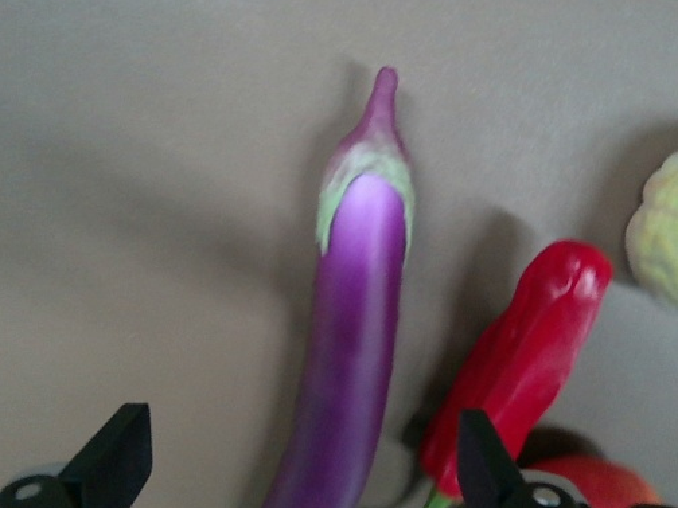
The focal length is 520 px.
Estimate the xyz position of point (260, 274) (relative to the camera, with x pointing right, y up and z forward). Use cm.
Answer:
(-3.6, -0.9, 23.9)

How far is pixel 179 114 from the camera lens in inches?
8.56

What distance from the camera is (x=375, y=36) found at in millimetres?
209

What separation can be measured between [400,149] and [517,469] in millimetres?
117

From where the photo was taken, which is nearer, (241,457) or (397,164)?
(397,164)

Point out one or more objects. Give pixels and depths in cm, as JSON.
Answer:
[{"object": "chili", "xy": [530, 356], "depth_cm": 20.6}, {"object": "eggplant", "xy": [355, 356], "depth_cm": 21.3}]

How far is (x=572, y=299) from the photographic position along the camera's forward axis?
7.68 inches

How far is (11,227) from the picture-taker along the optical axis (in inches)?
9.11

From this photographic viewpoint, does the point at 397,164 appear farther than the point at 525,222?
No

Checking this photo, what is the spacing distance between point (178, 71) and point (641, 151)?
200 millimetres

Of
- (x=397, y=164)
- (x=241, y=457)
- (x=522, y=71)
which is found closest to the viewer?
(x=397, y=164)

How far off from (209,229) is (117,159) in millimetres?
49

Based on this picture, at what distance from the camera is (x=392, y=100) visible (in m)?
0.19

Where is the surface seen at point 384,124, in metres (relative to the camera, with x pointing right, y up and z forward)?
(0.017, 0.048, 0.191)

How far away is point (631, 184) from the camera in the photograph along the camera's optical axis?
0.23m

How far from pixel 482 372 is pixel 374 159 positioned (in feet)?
0.34

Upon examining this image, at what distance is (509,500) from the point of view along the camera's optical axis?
0.11 metres

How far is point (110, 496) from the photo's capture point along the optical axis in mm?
126
